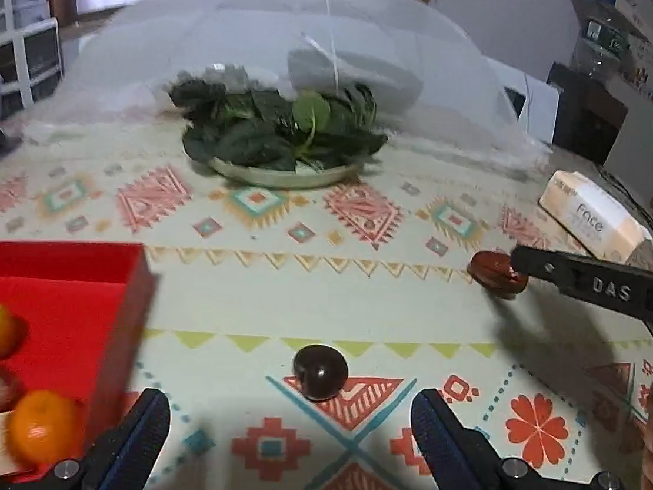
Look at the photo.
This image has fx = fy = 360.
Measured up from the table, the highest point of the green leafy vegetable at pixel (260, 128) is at 67 mm.
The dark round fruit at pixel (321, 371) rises 22 mm from the table.
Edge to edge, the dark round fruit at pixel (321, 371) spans 25 mm.
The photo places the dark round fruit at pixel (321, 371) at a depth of 170 mm.
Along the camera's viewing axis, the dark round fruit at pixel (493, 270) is 240 mm out.
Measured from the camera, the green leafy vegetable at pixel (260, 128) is 279 mm away.
